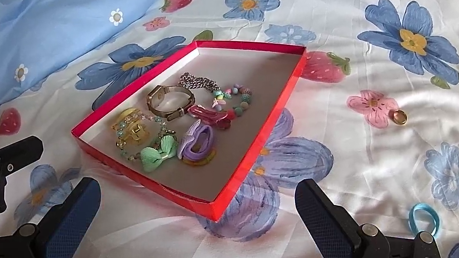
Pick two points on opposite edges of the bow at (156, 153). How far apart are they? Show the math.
Physical span ≈ 4.2 cm
Edges: (142, 163), (176, 141)
Span in pixels = √((176 − 142)² + (163 − 141)²) = 40 px
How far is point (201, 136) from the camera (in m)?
0.247
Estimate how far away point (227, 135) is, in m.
0.250
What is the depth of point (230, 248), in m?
0.151
